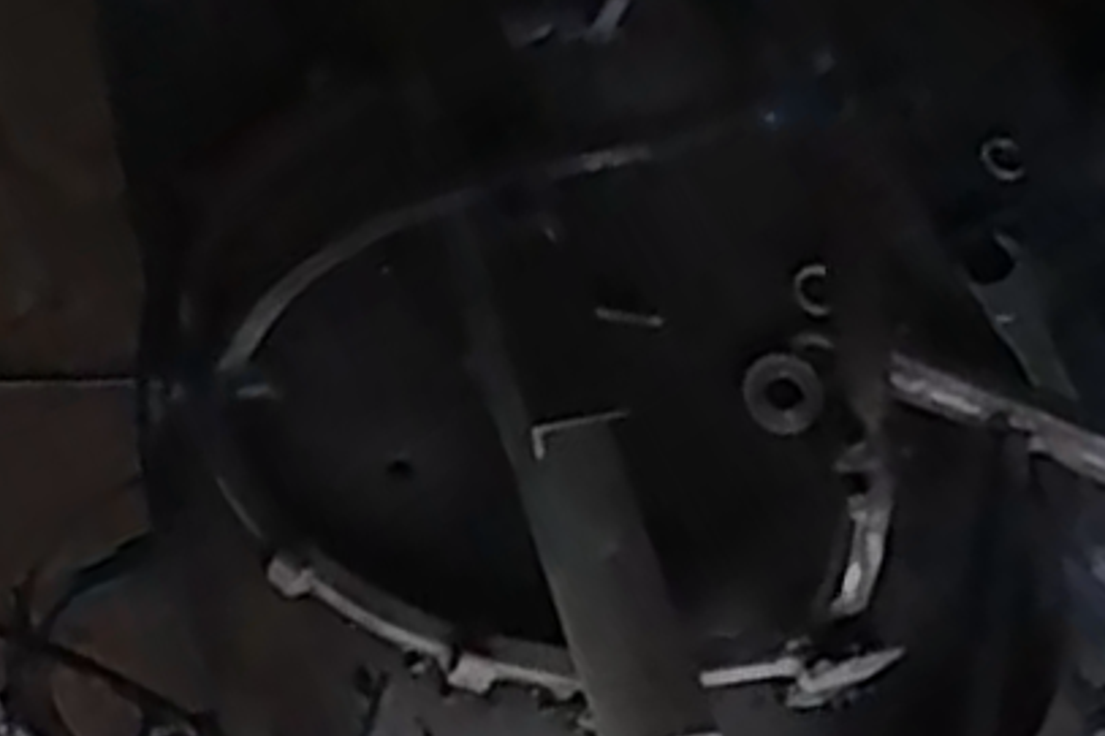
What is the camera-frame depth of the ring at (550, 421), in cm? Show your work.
Edge pixels: (193, 413), (894, 413)
True size across the view ≈ 20.0 cm
Size in the image = 894 − 193 = 701 px
Focal length ≈ 1700 px
Distance from the camera = focal length × true size ÷ size in the image = 1700 × 20.0 ÷ 701 = 48.5 cm
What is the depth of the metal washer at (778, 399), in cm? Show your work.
Edge pixels: (783, 351), (783, 436)
True size across the view ≈ 2.9 cm
Size in the image = 436 − 351 = 85 px
Distance from the camera = focal length × true size ÷ size in the image = 1700 × 2.9 ÷ 85 = 58.0 cm
